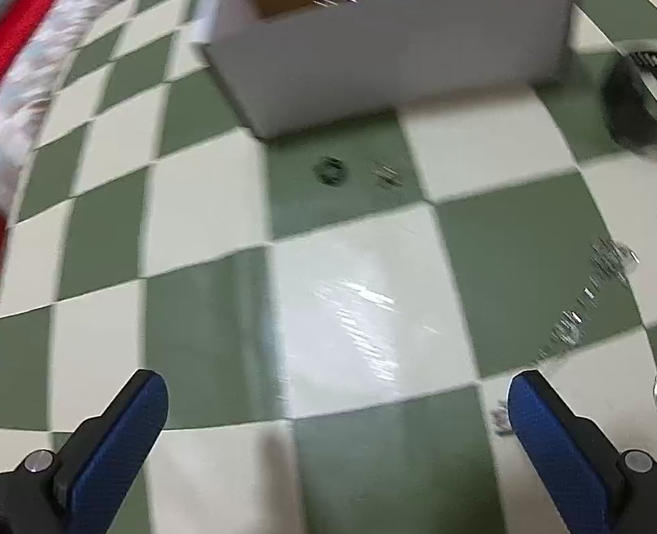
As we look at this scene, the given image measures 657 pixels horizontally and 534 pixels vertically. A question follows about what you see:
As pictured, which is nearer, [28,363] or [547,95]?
[547,95]

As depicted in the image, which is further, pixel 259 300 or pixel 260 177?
pixel 260 177

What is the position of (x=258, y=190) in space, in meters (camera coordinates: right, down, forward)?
(-0.036, -0.039, 0.210)

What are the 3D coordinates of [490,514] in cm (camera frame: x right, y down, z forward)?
(6.0, 9.3, 12.7)

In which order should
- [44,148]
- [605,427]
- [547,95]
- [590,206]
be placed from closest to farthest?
1. [605,427]
2. [590,206]
3. [547,95]
4. [44,148]

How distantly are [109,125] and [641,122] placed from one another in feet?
1.141

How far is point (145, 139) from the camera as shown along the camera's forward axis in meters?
0.254

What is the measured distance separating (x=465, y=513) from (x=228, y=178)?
197 millimetres

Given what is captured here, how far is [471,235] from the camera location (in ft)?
0.561

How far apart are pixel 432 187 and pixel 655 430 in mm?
148

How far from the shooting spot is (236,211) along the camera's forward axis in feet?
0.683

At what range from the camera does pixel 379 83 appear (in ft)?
0.629

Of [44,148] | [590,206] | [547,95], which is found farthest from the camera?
[44,148]

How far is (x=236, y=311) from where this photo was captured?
0.611ft

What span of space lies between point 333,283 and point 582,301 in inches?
4.19

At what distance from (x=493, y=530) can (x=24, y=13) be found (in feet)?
2.644

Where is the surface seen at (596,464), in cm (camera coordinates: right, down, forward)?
(5.3, 4.0, 6.3)

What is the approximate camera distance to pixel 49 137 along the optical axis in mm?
304

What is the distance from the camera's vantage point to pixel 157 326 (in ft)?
0.638

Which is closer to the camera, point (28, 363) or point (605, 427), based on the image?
point (605, 427)

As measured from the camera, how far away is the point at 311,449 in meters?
0.154

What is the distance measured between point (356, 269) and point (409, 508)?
0.334 feet

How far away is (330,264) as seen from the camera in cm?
18.3
